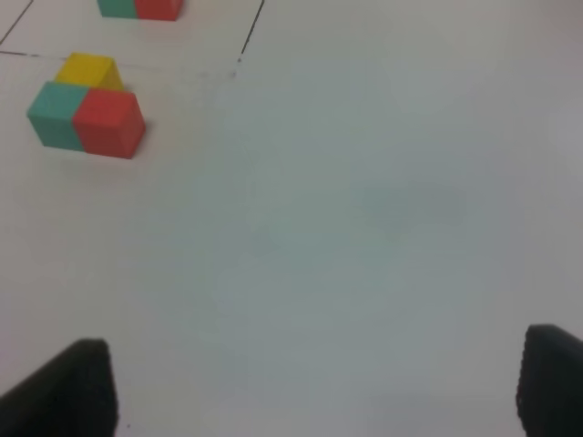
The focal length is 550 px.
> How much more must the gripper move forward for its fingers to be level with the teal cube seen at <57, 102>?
roughly 34.1 centimeters
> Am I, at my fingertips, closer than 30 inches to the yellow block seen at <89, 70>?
yes
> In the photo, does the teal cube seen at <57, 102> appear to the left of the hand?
yes
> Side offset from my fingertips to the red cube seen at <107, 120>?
14.3 centimeters to the left
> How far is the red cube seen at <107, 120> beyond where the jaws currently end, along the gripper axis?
roughly 32.5 centimeters
